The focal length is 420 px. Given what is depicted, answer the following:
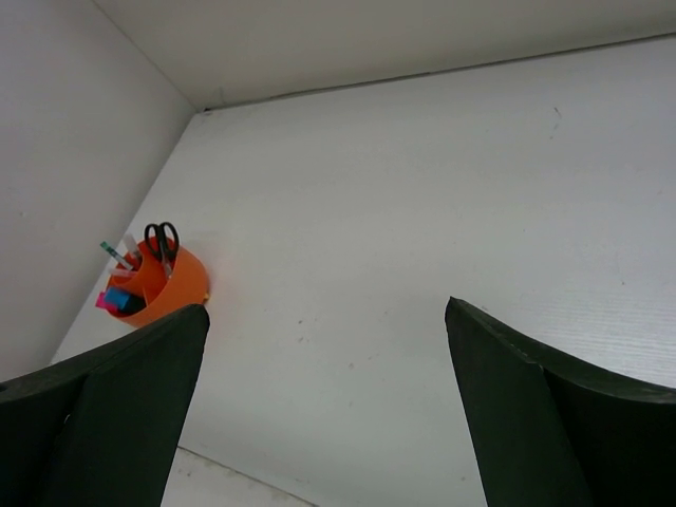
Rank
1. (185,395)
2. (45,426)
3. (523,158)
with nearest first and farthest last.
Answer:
(45,426) → (185,395) → (523,158)

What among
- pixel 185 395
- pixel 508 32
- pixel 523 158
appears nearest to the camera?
pixel 185 395

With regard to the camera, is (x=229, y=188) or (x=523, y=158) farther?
(x=229, y=188)

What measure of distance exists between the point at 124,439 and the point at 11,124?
0.908m

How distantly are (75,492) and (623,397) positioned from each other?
96 millimetres

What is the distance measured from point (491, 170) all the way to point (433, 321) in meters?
0.239

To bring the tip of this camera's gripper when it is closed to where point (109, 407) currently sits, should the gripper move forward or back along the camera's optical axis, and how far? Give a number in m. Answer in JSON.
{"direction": "back", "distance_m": 0.062}

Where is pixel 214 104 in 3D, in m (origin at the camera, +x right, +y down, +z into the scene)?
(-0.314, -0.382, 1.042)

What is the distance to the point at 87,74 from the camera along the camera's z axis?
861mm

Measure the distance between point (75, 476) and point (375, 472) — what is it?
1.437ft

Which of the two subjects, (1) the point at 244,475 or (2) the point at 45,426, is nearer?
(2) the point at 45,426

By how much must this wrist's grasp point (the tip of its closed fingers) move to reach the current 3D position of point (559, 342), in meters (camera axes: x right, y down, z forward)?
(0.241, 0.074, 0.297)

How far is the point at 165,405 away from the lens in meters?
0.114

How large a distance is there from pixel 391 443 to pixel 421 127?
0.488 m

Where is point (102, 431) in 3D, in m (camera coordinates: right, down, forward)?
(-0.049, 0.036, 0.085)

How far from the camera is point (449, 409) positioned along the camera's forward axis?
45.8 cm

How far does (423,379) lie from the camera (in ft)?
1.598

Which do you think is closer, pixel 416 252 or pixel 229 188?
pixel 416 252

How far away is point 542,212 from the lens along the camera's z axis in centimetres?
52.9

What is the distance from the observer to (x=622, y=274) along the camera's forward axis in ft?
1.489

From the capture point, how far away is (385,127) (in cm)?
73.1

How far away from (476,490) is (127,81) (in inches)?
40.32

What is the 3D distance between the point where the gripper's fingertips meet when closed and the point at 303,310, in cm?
46.4

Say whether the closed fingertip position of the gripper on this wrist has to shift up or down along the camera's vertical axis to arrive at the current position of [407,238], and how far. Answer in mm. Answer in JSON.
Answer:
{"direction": "up", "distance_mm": 45}

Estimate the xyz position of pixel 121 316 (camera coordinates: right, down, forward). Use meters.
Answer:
(-0.331, 0.091, 0.630)

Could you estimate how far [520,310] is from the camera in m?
0.481

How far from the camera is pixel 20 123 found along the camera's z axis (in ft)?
2.517
